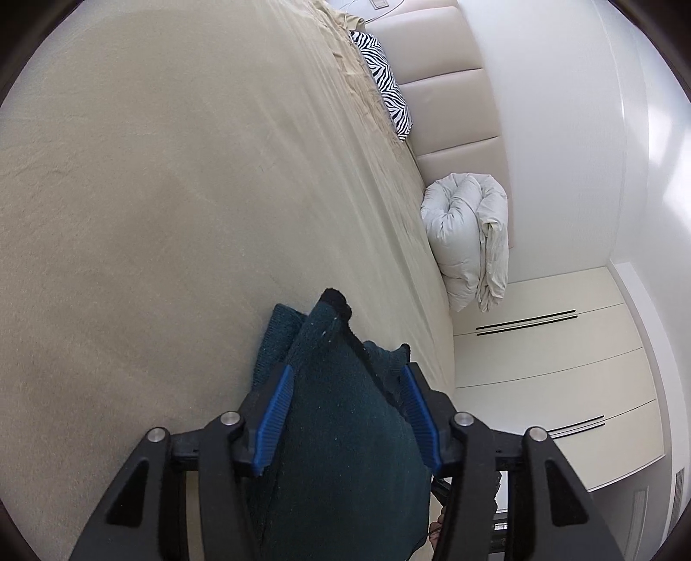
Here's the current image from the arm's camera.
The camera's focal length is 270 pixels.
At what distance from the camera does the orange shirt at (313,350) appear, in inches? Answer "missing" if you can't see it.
missing
Pixel (200,425) or pixel (250,365), which one's closer?
pixel (200,425)
How much distance separates the camera from pixel (254,410), in inches?
3.1 inches
